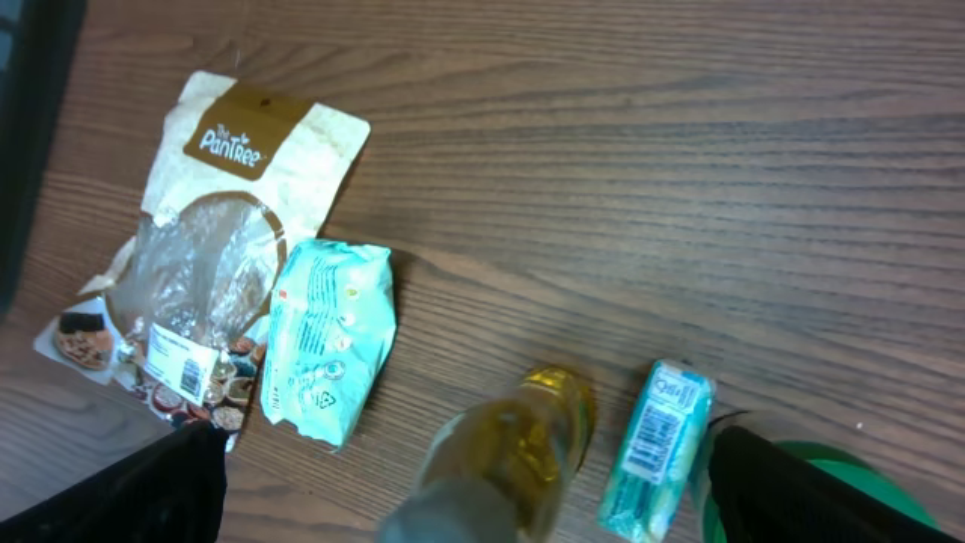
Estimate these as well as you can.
Is the gripper going to be short of the teal packet @ <671, 412> even after moving 0.05 m in the direction it points? Yes.
How far would the fingers have to move in a straight line to touch the brown Pantree pouch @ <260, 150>? Roughly is fine. 0.27 m.
How far do I shift left or right to line up with the teal packet @ <671, 412>? Roughly is fine. Right: 0.08 m.
